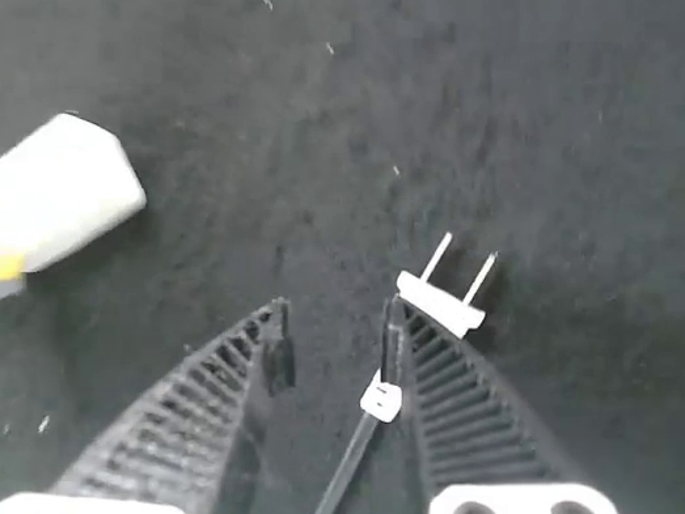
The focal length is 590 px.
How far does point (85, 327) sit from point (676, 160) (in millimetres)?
183

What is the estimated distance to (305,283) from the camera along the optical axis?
180mm

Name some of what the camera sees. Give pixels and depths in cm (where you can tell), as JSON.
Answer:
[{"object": "cord", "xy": [351, 462]}, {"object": "two-prong plug", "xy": [443, 305], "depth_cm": 16.3}]

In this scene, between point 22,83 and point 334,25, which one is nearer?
point 334,25

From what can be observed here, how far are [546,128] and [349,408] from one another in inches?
3.90

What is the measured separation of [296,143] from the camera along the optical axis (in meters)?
0.188

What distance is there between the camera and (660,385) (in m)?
0.154

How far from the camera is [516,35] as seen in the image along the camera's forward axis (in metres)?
0.180

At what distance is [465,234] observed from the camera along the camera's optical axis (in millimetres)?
172

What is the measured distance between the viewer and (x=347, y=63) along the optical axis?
190 millimetres

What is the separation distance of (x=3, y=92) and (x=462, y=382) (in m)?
0.201

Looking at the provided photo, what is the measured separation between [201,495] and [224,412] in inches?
0.65

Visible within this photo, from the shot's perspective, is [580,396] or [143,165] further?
[143,165]

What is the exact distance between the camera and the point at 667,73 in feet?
0.551

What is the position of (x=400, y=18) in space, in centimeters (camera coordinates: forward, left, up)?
(18.9, -1.8, 7.6)

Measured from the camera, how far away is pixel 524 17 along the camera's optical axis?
0.180 meters

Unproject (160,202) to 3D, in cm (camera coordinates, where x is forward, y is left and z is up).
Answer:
(19.5, 6.0, 1.8)

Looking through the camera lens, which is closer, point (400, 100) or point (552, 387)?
point (552, 387)
